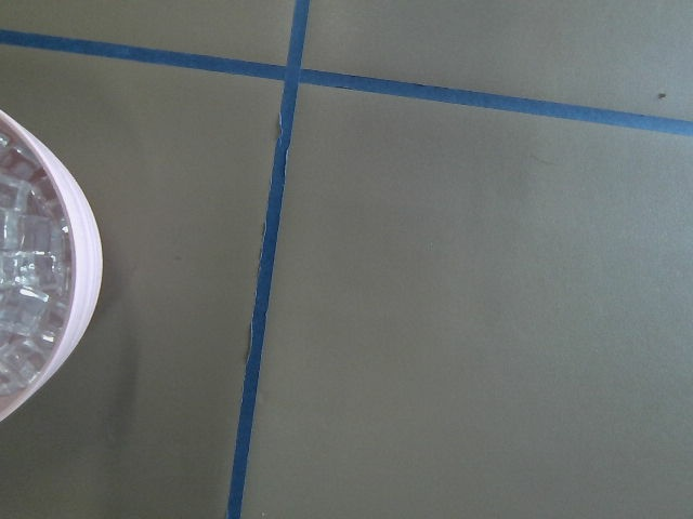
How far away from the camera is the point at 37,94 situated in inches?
13.85

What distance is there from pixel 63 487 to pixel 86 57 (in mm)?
306

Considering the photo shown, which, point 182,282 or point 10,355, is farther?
point 182,282

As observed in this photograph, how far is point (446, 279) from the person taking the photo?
0.357 metres

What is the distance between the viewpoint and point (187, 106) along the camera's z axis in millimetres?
353

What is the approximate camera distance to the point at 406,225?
1.167 ft

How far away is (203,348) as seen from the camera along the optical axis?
1.168 ft

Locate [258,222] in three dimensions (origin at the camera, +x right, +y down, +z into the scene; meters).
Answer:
(-0.064, -0.025, 0.355)

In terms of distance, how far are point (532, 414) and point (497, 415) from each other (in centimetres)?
2.5

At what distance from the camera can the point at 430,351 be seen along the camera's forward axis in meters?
0.358

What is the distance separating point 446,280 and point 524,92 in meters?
0.144

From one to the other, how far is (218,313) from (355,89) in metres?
0.186

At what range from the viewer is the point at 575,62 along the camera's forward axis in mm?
354

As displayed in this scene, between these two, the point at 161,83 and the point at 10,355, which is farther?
the point at 161,83

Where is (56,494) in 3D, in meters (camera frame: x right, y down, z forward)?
(-0.208, 0.170, 0.357)

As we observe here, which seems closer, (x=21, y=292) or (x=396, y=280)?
(x=21, y=292)

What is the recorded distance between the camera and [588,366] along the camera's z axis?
1.177 ft

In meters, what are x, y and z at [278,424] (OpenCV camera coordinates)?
(-0.049, 0.119, 0.358)

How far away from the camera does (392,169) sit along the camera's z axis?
0.355m

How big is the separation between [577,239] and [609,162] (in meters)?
0.059

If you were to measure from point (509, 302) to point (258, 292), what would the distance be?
0.179m
